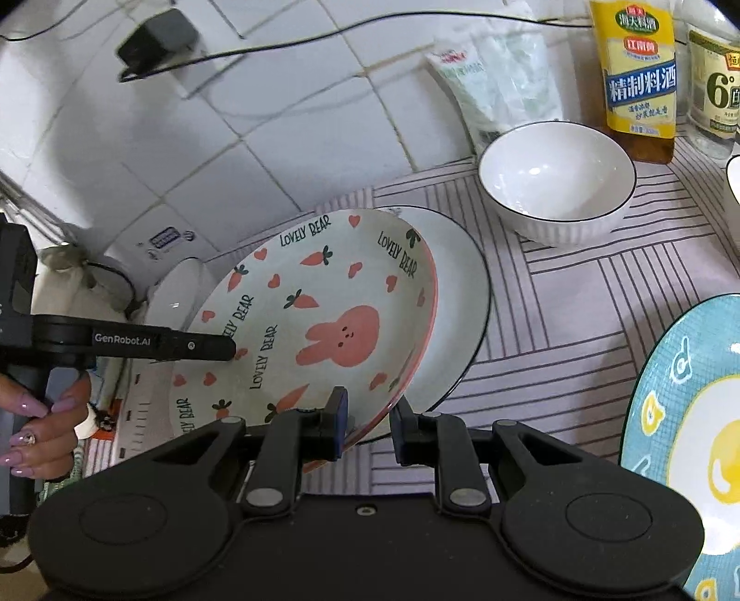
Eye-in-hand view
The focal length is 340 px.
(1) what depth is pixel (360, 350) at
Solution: 185 mm.
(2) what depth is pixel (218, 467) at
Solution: 66 mm.
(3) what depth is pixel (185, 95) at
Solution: 264 mm.
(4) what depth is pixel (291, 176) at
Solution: 371 mm.
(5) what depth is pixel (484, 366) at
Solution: 223 mm.
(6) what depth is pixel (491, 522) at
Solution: 50 mm.
